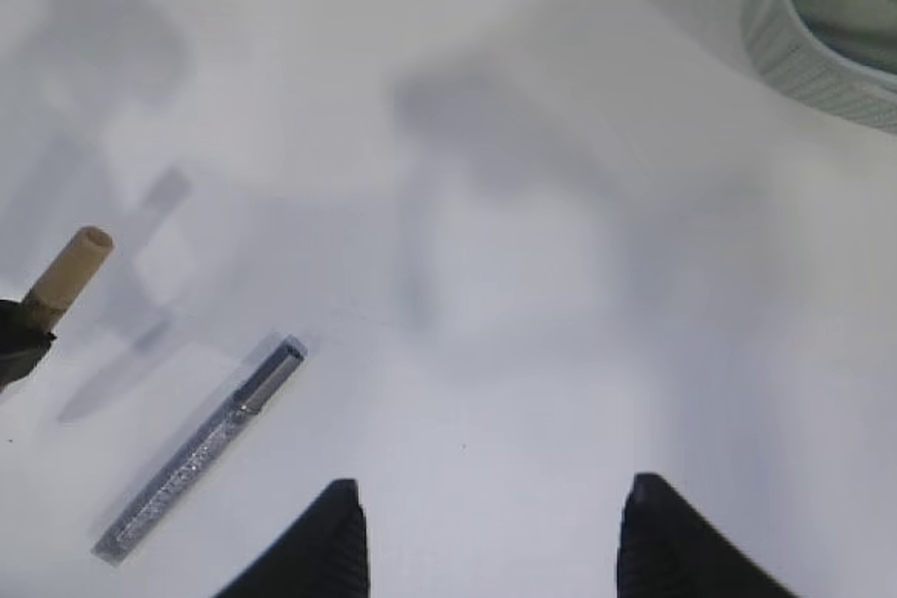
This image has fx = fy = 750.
With respect to the TCP, which is closer, the silver glue stick at pixel (202, 449) or the pale green woven basket at pixel (862, 80)?
(A) the pale green woven basket (B) the silver glue stick
Answer:
A
